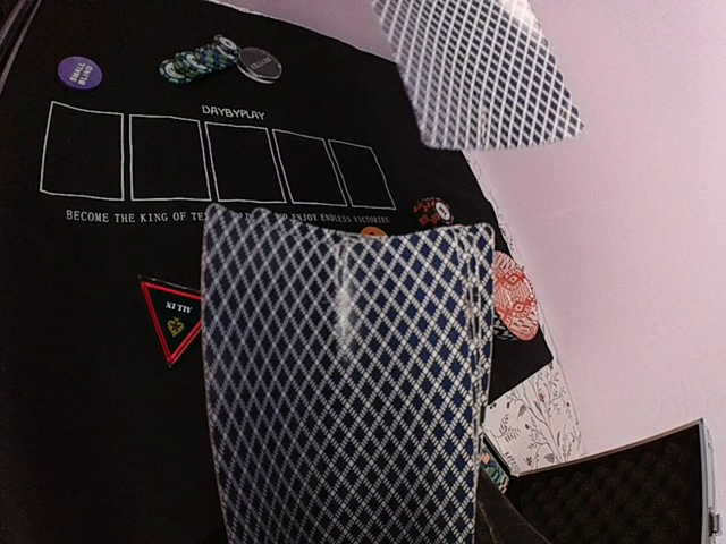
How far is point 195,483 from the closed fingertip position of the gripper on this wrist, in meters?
0.184

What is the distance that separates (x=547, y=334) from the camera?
586 mm

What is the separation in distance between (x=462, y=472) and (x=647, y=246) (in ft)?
1.907

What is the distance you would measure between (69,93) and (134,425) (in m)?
0.279

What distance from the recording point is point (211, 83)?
1.197 ft

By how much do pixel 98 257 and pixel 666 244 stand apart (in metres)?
0.673

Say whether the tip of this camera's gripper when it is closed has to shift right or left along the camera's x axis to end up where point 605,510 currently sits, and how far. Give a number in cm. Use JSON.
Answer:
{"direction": "right", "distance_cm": 19.6}

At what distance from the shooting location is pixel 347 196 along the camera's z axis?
1.380 ft

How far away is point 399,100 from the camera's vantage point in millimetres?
607

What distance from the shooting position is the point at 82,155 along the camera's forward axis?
0.239 metres

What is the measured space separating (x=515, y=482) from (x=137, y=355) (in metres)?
0.364

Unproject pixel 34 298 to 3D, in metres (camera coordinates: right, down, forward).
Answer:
(-0.210, 0.018, 0.182)

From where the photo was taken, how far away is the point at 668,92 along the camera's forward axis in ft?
1.390

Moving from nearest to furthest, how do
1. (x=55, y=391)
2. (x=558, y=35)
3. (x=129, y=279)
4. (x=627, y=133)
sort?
(x=55, y=391) → (x=129, y=279) → (x=627, y=133) → (x=558, y=35)

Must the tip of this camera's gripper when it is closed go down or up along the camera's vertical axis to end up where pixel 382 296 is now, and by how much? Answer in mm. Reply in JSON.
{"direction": "up", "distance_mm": 47}

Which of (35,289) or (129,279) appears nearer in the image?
(35,289)

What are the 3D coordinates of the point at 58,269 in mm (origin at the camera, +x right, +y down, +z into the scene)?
(-204, -1, 201)

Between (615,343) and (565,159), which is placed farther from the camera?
(565,159)

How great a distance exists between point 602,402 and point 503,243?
1.044ft

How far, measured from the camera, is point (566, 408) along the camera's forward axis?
21.17 inches

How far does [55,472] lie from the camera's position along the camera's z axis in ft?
0.500

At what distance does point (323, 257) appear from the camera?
77 millimetres

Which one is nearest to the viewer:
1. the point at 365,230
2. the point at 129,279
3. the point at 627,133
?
the point at 129,279

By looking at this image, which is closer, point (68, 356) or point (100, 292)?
point (68, 356)

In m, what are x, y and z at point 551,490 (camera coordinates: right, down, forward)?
(0.180, 0.212, 0.302)

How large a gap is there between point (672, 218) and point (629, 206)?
0.073 meters

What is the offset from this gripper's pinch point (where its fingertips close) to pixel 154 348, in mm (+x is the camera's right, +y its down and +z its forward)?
(-144, 1, 139)
